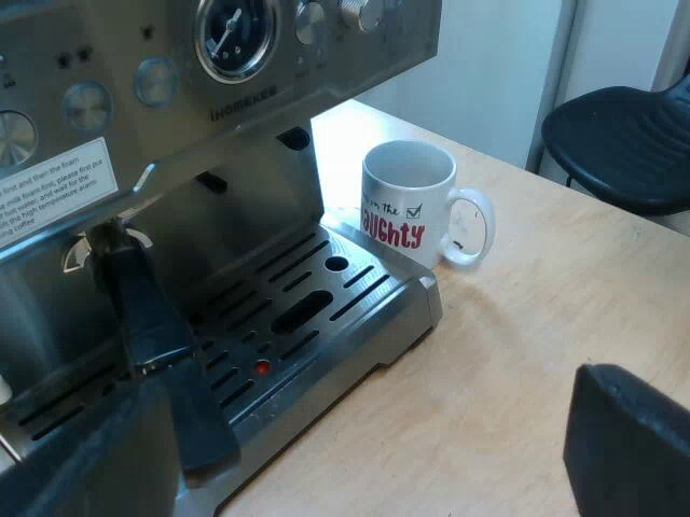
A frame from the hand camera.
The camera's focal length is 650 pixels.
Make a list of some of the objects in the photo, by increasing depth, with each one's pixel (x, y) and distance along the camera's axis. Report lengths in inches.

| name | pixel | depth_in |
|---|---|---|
| silver espresso machine | [178, 304] | 18.4 |
| white mug | [410, 192] | 20.5 |
| black chair | [630, 148] | 44.6 |

